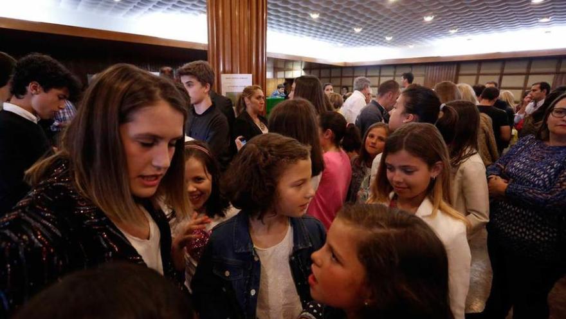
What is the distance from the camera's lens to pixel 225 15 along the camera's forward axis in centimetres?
357

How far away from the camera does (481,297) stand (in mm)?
2375

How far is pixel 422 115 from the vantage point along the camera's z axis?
1.92 metres

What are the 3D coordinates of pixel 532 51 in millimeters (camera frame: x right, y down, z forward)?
(6913, -2972, 7836)

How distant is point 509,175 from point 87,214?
2.14m

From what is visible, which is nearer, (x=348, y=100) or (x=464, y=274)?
(x=464, y=274)

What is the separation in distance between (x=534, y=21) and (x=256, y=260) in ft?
28.6

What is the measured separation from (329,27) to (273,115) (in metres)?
6.71

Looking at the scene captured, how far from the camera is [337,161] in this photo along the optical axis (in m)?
2.01

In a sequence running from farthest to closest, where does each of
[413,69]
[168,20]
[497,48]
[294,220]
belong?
[413,69], [497,48], [168,20], [294,220]

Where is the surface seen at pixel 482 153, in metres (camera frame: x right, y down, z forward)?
(1.84, -0.06, 2.61)

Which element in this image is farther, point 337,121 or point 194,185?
point 337,121

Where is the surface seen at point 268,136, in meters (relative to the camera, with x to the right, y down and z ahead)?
(-0.06, -0.10, 1.24)

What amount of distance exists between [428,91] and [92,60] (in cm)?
767

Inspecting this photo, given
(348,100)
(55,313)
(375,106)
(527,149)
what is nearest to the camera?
(55,313)

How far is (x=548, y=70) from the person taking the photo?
26.9ft

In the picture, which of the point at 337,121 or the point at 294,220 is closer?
the point at 294,220

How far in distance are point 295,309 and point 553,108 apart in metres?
1.77

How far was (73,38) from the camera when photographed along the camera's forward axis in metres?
5.42

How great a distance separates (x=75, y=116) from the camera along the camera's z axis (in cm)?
77

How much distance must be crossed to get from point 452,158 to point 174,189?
5.18 ft

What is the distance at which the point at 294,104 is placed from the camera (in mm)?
1926

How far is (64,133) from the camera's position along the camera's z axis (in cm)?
80
